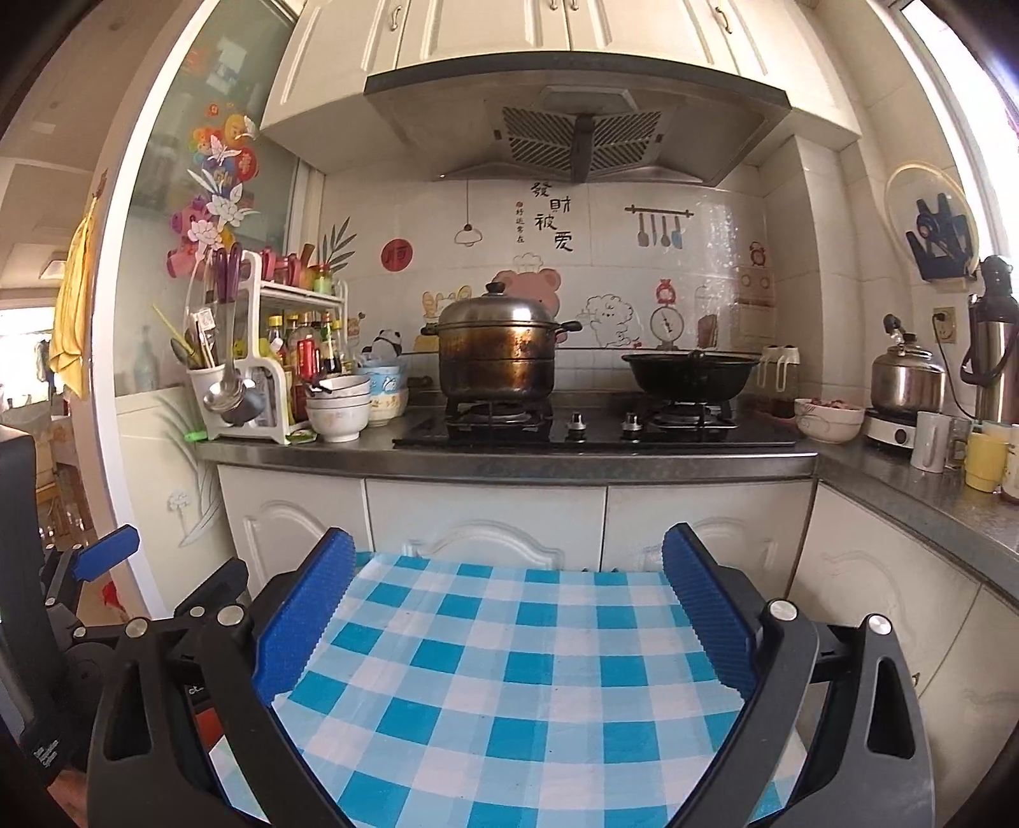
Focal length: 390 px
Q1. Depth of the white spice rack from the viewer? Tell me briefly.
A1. That's 23.8 inches.

